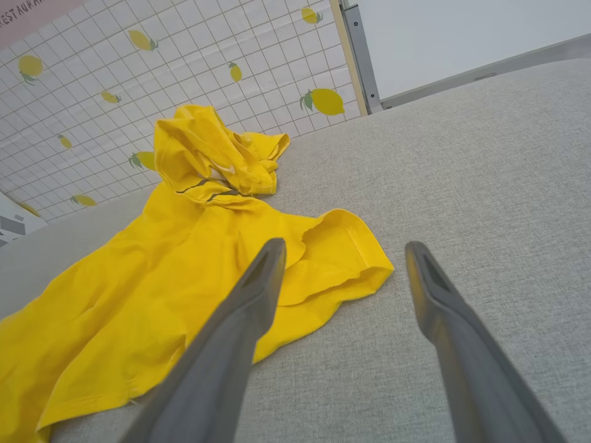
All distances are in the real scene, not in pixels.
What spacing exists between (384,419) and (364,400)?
1.4 cm

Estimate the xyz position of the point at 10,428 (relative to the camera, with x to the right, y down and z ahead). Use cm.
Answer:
(-19.4, 14.2, 22.0)

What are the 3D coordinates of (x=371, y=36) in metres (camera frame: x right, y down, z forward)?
(0.226, -0.552, 0.875)

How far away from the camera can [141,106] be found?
0.89 metres

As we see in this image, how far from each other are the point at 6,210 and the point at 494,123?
1541 millimetres

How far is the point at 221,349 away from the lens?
0.223 ft

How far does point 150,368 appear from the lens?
0.681 ft

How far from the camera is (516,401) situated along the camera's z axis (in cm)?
5.0

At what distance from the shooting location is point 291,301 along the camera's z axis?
21.1cm

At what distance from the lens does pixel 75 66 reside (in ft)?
2.71

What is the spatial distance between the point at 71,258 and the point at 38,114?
777 mm

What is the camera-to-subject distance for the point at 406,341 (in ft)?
0.56

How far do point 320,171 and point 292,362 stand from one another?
0.640 ft

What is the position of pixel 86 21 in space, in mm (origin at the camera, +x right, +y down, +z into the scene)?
(-489, -470, 753)

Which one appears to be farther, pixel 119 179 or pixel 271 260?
pixel 119 179

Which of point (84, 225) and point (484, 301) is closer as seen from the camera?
point (484, 301)

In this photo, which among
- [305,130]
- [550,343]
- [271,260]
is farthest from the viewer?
[305,130]

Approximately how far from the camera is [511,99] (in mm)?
290

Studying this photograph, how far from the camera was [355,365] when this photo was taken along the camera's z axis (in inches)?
6.78

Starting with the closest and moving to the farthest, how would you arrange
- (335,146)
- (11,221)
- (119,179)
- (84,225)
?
(335,146), (84,225), (119,179), (11,221)

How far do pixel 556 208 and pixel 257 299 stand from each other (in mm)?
220

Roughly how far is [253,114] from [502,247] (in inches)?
32.11

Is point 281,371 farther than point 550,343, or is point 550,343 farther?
point 281,371
